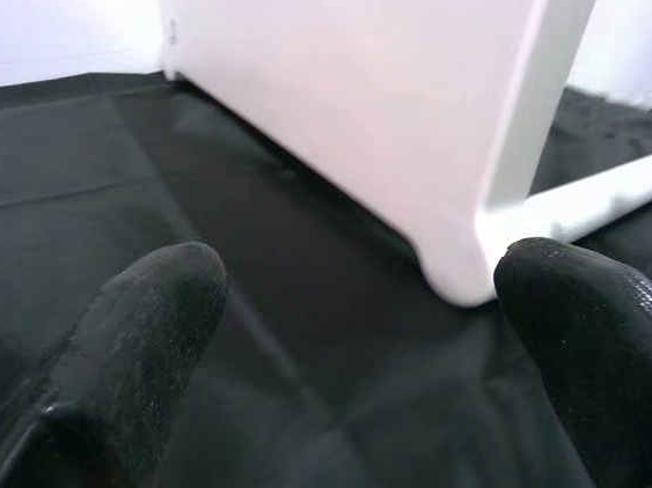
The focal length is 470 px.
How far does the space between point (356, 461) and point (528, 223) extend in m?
0.15

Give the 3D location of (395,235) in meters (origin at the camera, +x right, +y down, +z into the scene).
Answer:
(0.045, -0.006, 0.309)

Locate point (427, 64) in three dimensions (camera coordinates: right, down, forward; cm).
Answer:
(5.2, -9.3, 24.0)

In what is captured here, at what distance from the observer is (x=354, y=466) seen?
17.6 centimetres

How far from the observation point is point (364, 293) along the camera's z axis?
25.9 centimetres

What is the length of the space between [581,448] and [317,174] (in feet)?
1.06

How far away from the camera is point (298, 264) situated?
0.909 feet

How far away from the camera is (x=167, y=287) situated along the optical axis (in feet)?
0.25

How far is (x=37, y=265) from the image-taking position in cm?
26.4

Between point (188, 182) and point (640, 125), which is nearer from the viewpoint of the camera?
point (188, 182)

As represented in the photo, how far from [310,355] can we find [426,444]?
6.3 centimetres

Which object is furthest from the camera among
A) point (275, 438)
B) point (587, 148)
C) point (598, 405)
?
point (587, 148)

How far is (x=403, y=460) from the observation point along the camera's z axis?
0.592 feet

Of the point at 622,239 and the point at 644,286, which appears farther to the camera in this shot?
the point at 622,239

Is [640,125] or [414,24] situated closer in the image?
[414,24]

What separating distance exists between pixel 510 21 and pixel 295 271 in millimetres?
163

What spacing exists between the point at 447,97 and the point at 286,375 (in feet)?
0.51

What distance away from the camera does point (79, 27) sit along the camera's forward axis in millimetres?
540

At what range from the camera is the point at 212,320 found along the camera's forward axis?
9.4 cm

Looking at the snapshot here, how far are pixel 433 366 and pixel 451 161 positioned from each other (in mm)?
103

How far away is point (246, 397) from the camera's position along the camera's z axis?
0.650ft

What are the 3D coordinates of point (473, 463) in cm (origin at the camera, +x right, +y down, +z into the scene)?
(5.7, 8.4, 18.3)

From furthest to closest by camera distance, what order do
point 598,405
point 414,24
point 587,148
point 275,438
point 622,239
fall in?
point 587,148 → point 622,239 → point 414,24 → point 275,438 → point 598,405
